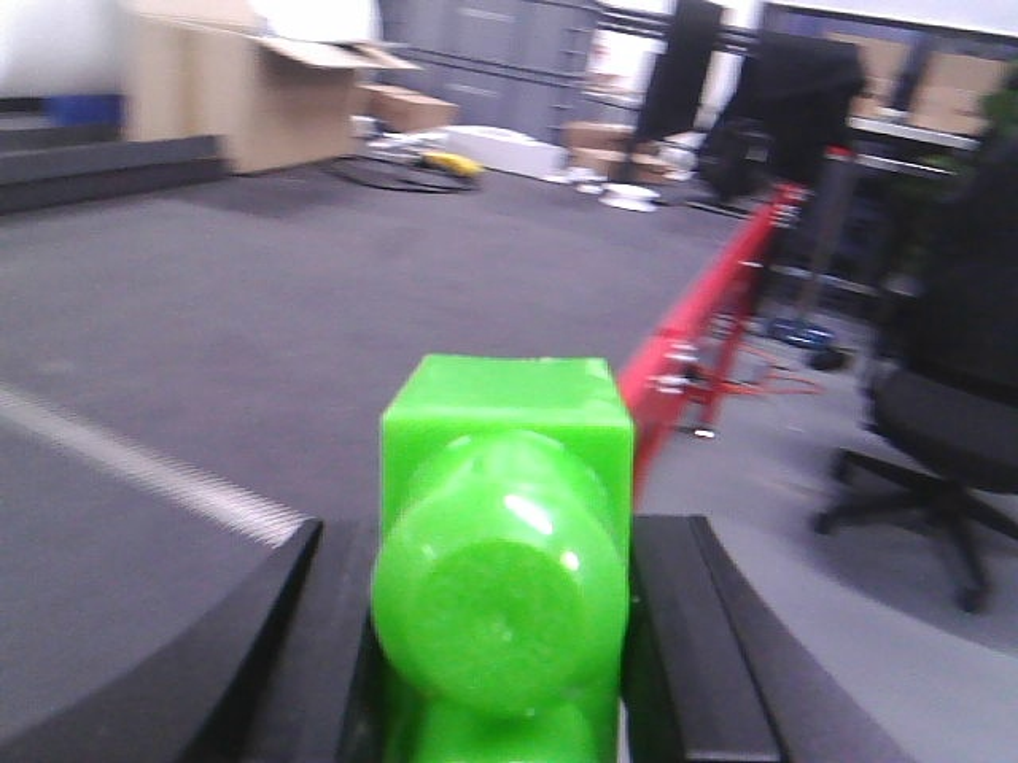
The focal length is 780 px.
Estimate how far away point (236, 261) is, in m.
1.104
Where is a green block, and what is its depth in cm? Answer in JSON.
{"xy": [497, 461], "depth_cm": 9.2}
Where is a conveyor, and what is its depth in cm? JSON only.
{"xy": [240, 318], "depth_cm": 92.9}
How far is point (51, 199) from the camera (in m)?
1.176
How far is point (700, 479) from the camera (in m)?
2.292
